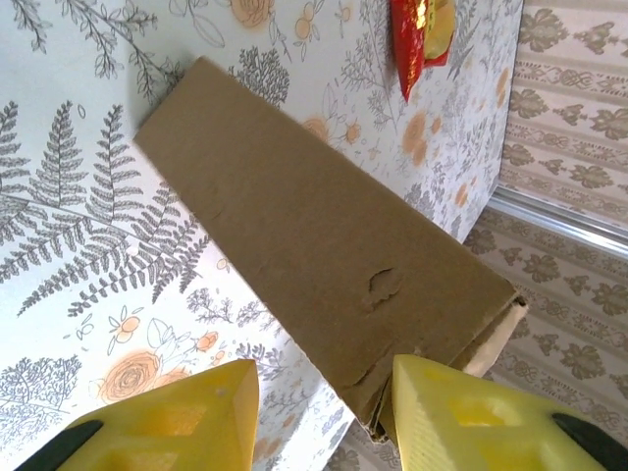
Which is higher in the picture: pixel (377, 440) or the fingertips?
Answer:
The fingertips
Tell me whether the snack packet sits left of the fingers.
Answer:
No
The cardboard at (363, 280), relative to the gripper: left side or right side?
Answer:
Right
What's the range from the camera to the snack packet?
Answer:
10.9 in
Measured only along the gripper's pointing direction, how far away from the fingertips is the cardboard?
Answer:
1.0 in
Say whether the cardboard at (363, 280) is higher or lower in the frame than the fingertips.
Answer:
Higher
